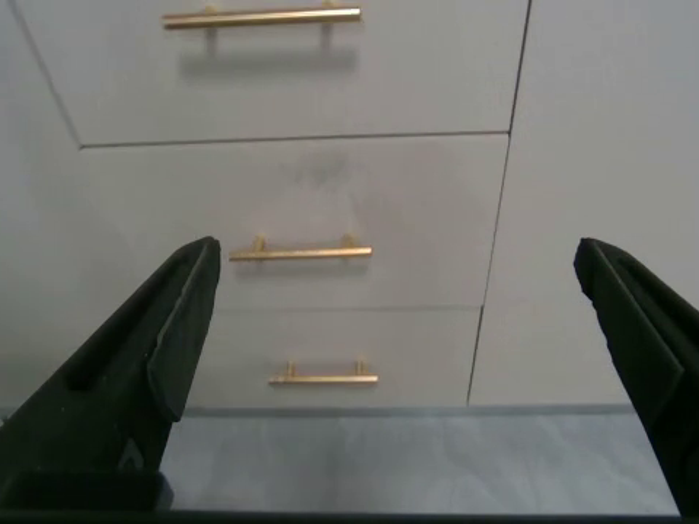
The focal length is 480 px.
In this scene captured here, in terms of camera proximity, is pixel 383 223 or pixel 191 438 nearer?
pixel 383 223

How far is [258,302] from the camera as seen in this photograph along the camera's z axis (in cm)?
56.0

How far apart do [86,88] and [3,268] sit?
280 millimetres

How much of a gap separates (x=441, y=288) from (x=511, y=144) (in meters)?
0.19

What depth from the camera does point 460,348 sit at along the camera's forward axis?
2.002 feet

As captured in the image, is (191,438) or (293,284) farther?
(191,438)

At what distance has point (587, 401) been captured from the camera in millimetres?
704

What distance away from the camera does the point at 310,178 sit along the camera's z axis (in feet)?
1.46

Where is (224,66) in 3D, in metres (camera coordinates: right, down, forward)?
(-0.099, -0.156, 0.378)

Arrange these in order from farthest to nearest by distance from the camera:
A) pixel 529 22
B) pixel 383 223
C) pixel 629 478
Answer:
pixel 629 478 > pixel 383 223 > pixel 529 22

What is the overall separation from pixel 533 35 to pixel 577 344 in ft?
1.36

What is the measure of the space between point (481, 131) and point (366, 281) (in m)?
0.21

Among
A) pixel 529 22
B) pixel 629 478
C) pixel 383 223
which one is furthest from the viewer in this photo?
pixel 629 478

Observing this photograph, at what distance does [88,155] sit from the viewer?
0.44 metres

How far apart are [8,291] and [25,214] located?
0.14 meters

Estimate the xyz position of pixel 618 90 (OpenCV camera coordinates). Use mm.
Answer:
(222, -142, 379)

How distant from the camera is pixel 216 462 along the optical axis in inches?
29.77

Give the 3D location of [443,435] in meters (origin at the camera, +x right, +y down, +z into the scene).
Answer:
(0.150, 0.278, 0.745)

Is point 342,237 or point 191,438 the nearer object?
point 342,237

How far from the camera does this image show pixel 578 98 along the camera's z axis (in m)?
0.39

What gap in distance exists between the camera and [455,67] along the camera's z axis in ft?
1.22

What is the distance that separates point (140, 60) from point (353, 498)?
62.1cm

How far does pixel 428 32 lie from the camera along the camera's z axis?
354 millimetres
